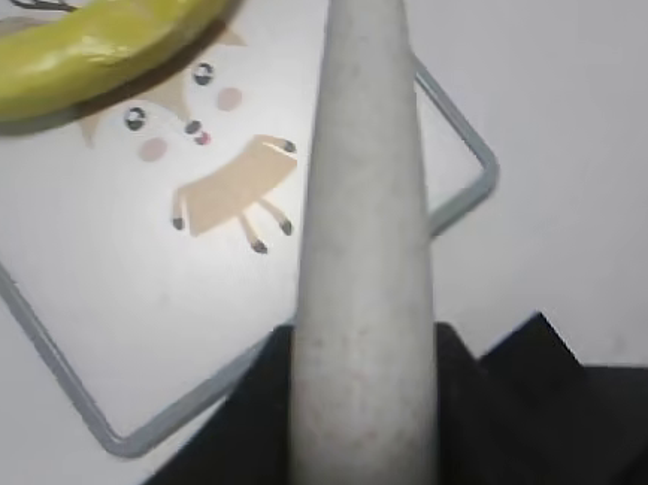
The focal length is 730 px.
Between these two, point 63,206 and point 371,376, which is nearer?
point 371,376

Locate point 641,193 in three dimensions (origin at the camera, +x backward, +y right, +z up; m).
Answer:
(-0.343, 0.152, 0.024)

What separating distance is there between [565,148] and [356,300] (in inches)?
11.11

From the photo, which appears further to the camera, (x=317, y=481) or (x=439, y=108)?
(x=439, y=108)

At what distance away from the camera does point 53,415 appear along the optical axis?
0.333m

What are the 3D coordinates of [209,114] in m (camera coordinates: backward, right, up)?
(-0.346, -0.053, 0.060)

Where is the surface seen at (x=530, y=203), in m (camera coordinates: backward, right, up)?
(-0.343, 0.098, 0.018)

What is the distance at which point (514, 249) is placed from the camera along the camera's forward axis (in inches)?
13.40

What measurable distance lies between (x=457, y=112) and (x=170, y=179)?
13.8 centimetres

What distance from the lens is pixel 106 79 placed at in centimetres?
32.8

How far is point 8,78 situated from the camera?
12.51 inches

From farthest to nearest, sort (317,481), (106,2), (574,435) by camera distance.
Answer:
(106,2) → (574,435) → (317,481)

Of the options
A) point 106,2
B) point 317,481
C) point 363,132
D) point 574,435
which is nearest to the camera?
point 317,481

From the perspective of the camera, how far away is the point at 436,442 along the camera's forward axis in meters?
0.090

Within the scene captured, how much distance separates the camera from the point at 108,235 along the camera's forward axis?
339 millimetres

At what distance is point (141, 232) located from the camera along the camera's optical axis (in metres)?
0.339

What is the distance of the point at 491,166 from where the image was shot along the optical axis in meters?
0.342

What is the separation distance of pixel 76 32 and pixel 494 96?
0.626 ft

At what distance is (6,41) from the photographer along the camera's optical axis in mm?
322

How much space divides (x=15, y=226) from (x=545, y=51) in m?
0.262

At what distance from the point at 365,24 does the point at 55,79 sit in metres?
0.236

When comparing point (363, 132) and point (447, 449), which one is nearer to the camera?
point (447, 449)

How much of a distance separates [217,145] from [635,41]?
21.0 centimetres
